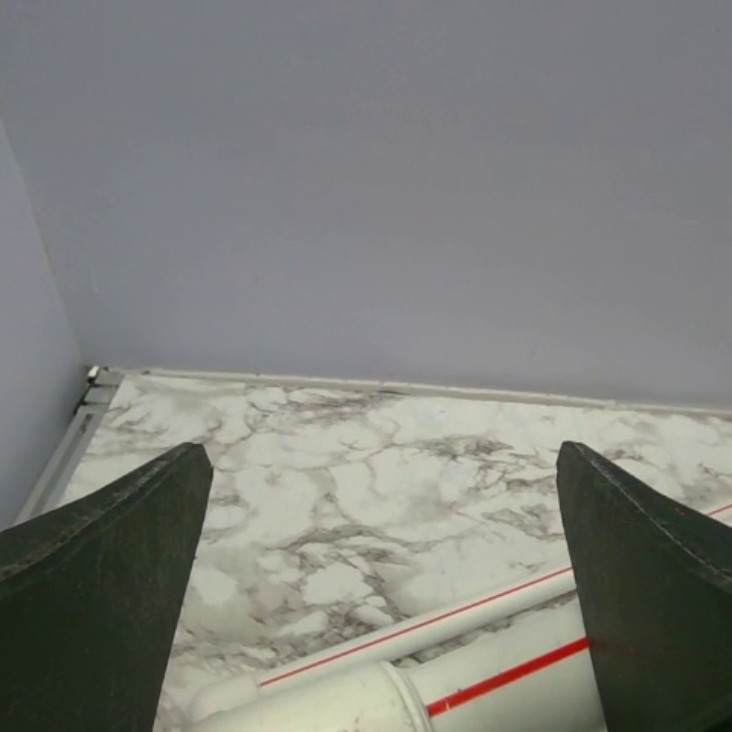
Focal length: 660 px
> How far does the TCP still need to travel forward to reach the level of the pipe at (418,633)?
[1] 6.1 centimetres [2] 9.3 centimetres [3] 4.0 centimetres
2
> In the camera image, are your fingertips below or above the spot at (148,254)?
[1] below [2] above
1
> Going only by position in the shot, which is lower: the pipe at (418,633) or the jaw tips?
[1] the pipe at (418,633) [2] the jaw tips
1
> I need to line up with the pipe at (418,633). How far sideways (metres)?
0.012 metres to the right
